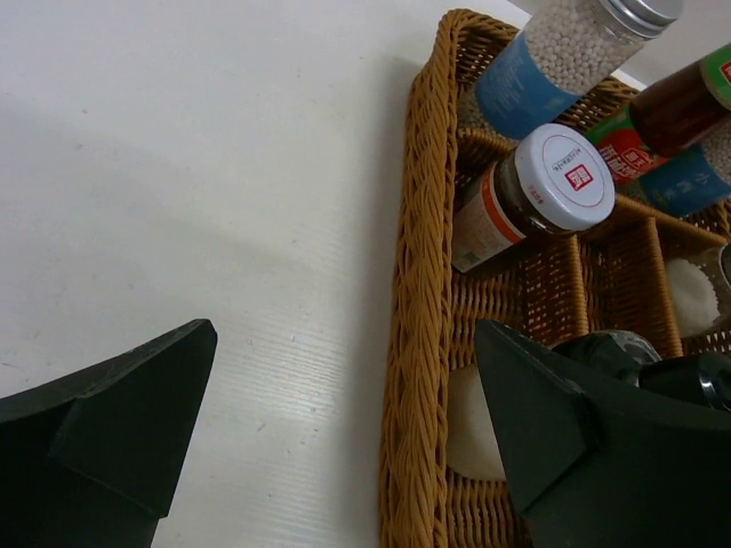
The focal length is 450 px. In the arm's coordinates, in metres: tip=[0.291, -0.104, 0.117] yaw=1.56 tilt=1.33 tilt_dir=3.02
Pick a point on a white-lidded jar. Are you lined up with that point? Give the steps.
White-lidded jar: at (548, 188)
Going straight down, the gripper lands at: (268, 386)
Offset right in the image: about 0.110 m
Offset up in the image: about 0.087 m
Image right, in the arm's axes = (cos(yaw), sin(yaw)) = (cos(1.56), sin(1.56)) = (0.011, 1.000)
Image up, in the arm's axes = (-sin(yaw), cos(yaw)) = (-1.000, 0.011)
Move = offset right * image right + offset up * image up = 0.110 * (0.011, 1.000) + 0.087 * (-1.000, 0.011) = (-0.086, 0.111) m
Goal = tip + move = (0.291, -0.104) + (-0.086, 0.111) = (0.205, 0.007) m
Distance to move = sqrt((-0.086)^2 + 0.111^2) = 0.140 m
Lined up (within 0.02 m)? 0.140 >= 0.02, so no
